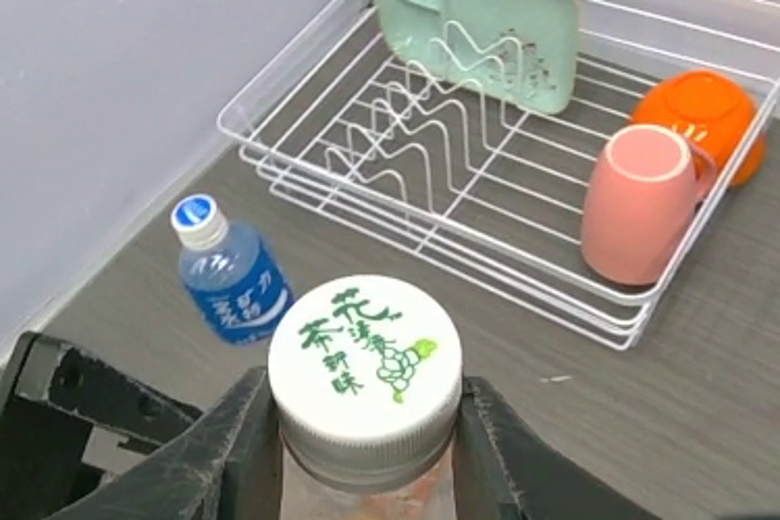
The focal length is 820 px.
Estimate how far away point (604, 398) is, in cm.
60.9
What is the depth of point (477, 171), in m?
0.742
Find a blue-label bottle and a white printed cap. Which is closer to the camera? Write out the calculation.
Blue-label bottle: pixel (229, 283), depth ≈ 53.5 cm
White printed cap: pixel (362, 354), depth ≈ 12.7 cm
Compare the depths: 12.7 < 53.5
Answer: white printed cap
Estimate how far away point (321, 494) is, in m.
0.144
